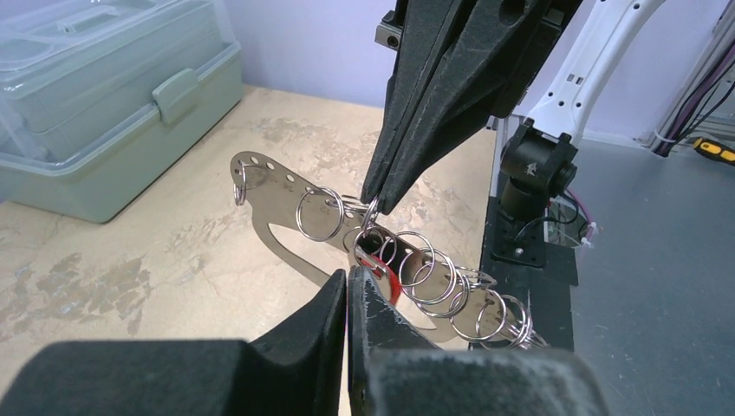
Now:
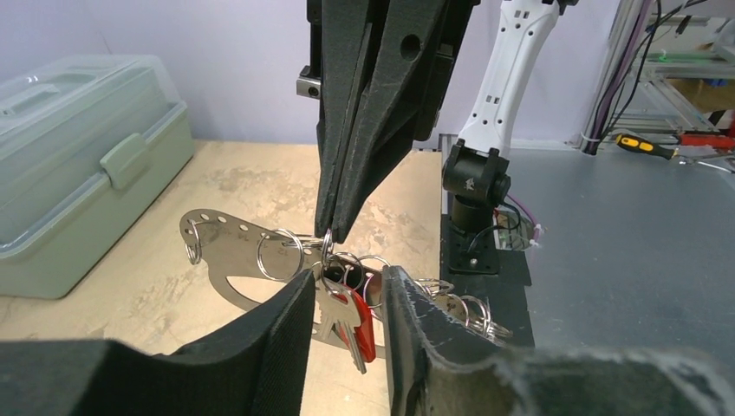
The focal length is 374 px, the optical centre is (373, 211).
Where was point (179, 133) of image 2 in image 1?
[230, 75]
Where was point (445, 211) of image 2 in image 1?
[493, 194]
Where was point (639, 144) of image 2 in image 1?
[721, 151]
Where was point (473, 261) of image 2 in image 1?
[519, 250]
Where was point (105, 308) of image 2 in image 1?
[144, 239]
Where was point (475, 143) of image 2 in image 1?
[545, 125]
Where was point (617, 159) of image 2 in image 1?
[691, 164]
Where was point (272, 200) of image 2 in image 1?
[315, 156]
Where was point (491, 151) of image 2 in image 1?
[563, 136]
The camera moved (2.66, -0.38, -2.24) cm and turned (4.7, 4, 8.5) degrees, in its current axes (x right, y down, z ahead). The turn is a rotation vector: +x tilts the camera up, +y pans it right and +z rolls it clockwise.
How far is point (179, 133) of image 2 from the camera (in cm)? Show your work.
In image 1: (230, 75)
Lens distortion: small
Without the rotation = (230, 75) rotated by (-4.7, -4, -8.5) degrees = (186, 130)
Disparity in x = 186 - 179 = 7 px, too small to triangulate
Depth by eye ≈ 73.4 cm
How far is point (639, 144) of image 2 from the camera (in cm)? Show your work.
In image 1: (721, 151)
Lens distortion: small
Without the rotation = (721, 151) rotated by (-4.7, -4, -8.5) degrees = (661, 139)
Disparity in x = 661 - 639 = 22 px
Pixels from centre = 661 - 373 = 288 px
Depth = (focal length * move right - pixels from centre * move ahead) / disparity = (374 * 2.66 - 288 * (-2.24)) / 22 = (994.84 - (-645.12)) / 22 = 1639.96 / 22 = 74.5 cm
